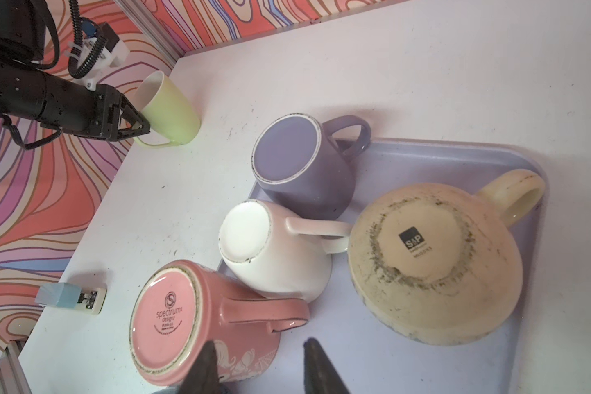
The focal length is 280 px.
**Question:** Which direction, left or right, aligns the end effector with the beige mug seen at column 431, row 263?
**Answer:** Right.

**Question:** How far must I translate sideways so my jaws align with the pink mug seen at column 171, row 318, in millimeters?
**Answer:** Left 63 millimeters.

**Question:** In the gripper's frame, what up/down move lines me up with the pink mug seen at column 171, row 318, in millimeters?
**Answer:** Down 87 millimeters.

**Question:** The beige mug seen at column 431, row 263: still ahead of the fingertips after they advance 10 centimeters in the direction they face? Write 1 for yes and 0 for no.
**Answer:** 0

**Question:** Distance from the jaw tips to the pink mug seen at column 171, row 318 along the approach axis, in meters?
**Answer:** Roughly 0.090 meters.

